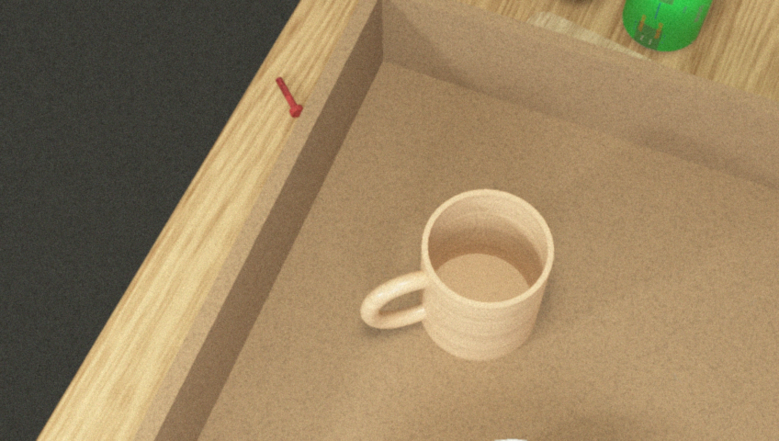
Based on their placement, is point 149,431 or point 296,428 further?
point 296,428

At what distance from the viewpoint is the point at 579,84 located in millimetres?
674

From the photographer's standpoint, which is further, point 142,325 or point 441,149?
point 441,149

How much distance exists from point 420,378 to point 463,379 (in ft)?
0.081

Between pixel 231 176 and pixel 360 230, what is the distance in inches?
3.59

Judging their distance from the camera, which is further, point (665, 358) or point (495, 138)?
point (495, 138)

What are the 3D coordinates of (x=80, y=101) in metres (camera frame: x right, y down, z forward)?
(-0.433, -0.167, 1.554)

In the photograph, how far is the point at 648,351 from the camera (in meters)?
0.640

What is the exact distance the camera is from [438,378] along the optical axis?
63.3cm

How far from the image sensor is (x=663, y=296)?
2.150 feet

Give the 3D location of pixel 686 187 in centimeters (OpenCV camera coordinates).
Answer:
(18.4, -2.0, 68.9)

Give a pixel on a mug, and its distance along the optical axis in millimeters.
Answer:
(477, 266), 660 millimeters

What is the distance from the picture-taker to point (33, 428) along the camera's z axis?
1339mm

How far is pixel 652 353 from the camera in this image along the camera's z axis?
63.9 centimetres

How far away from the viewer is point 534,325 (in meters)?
0.647

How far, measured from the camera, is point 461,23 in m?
0.667

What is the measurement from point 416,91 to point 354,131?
51 mm

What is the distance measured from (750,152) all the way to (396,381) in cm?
25.3
